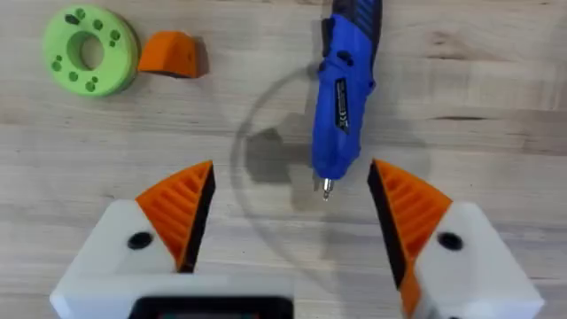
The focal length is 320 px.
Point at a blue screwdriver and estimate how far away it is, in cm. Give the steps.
Pixel: (351, 27)
Edge pixels: (318, 97), (365, 101)
Span in the image = sqrt((365 - 318)^2 + (101 - 97)^2) = 47 px
Physical span ≈ 4.3 cm
Depth = focal length * physical span / span in the image = 320 * 4.3 / 47 = 29.3 cm
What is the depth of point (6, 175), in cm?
36.4
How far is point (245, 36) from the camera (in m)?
0.33
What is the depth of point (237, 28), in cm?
32.8
